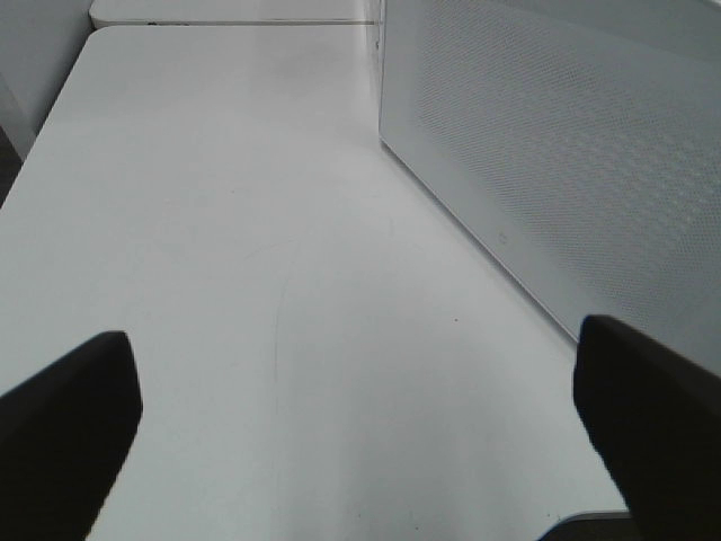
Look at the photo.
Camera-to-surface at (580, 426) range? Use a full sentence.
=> Relative to the camera, the surface at (580, 426) sits at a depth of 14.4 in.
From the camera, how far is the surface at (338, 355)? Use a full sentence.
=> Seen from the camera, the surface at (338, 355) lies at a depth of 15.7 in.
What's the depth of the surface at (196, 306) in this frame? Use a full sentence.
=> The z-distance from the camera to the surface at (196, 306) is 16.8 in.
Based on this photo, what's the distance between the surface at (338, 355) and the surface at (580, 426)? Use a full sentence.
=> The direct distance between the surface at (338, 355) and the surface at (580, 426) works out to 6.6 in.
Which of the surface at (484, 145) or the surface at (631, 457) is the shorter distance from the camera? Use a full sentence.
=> Between the surface at (631, 457) and the surface at (484, 145), the nearer to the camera turns out to be the surface at (631, 457).
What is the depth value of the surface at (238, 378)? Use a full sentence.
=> The z-distance from the camera to the surface at (238, 378) is 15.2 in.
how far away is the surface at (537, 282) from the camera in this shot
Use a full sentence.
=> The distance between the lens and the surface at (537, 282) is 16.1 in.
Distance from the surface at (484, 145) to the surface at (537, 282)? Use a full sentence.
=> Taking depth into account, the surface at (537, 282) and the surface at (484, 145) are 4.2 in apart.
